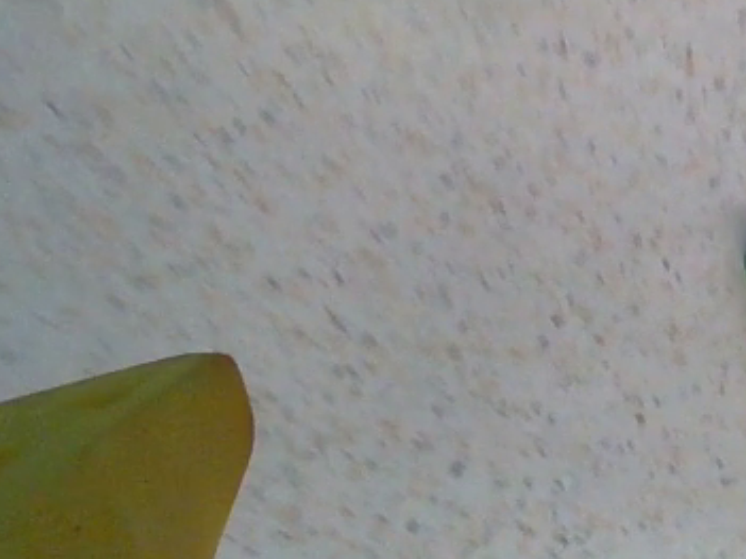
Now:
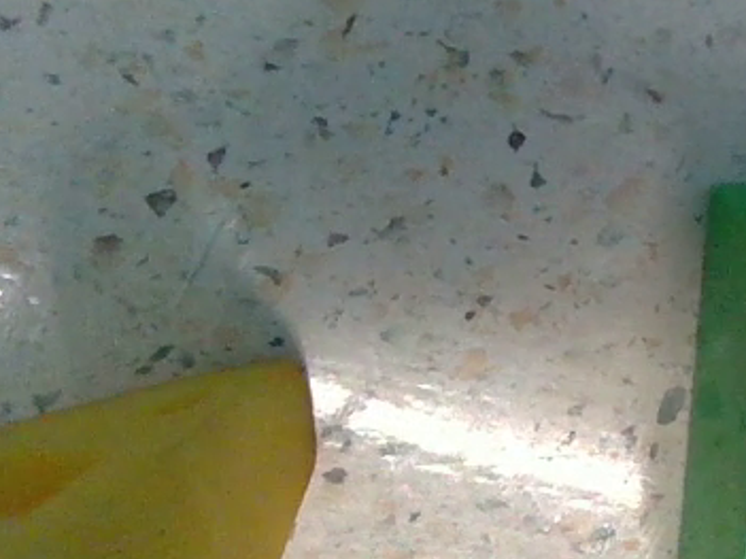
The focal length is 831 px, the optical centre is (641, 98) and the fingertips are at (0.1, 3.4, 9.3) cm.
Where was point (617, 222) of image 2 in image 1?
[712, 284]
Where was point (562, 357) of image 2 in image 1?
[712, 345]
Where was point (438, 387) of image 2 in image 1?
[669, 371]
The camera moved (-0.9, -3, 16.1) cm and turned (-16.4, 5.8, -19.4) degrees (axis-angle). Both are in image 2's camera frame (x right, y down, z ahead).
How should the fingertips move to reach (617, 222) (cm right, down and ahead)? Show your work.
In image 1: (712, 284)
Lens distortion: small
Without the rotation = (712, 284) rotated by (16.4, -5.8, 19.4) degrees = (603, 46)
Disparity in y = 46 - 222 = -176 px
Pixels from centre = 46 - 98 = -52 px
Depth = (focal length * move down - pixels from centre * move ahead) / disparity = (831 * (-3) - (-52) * 16.1) / (-176) = (-2493 - (-837.2)) / (-176) = -1655.8 / (-176) = 9.4 cm
Right of the camera = (x - centre x) * depth / focal length = (617 - 641) * 9.4 / 831 = -0.3 cm
Down from the camera = (y - centre y) * depth / focal length = (222 - 98) * 9.4 / 831 = 1.4 cm
From the fingertips = (right, down, depth) - fingertips = (-0.3, 1.4, 9.4) - (0.1, 3.4, 9.3) = (-0.4, -2.0, 0.1) cm
If I closed now, would that point be between the fingertips? maybe
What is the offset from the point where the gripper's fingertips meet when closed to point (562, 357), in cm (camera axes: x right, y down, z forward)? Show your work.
In image 1: (712, 345)
Lens distortion: small
Without the rotation = (712, 345) rotated by (16.4, -5.8, 19.4) degrees = (584, 100)
Disparity in y = 100 - 357 = -257 px
Pixels from centre = 100 - 98 = 2 px
Depth = (focal length * move down - pixels from centre * move ahead) / disparity = (831 * (-3) - 2 * 16.1) / (-257) = (-2493 - 32.2) / (-257) = -2525.2 / (-257) = 9.8 cm
Right of the camera = (x - centre x) * depth / focal length = (562 - 641) * 9.8 / 831 = -0.9 cm
Down from the camera = (y - centre y) * depth / focal length = (357 - 98) * 9.8 / 831 = 3.1 cm
From the fingertips = (right, down, depth) - fingertips = (-0.9, 3.1, 9.8) - (0.1, 3.4, 9.3) = (-1.0, -0.3, 0.5) cm
If I closed now, would that point be between the fingertips? maybe
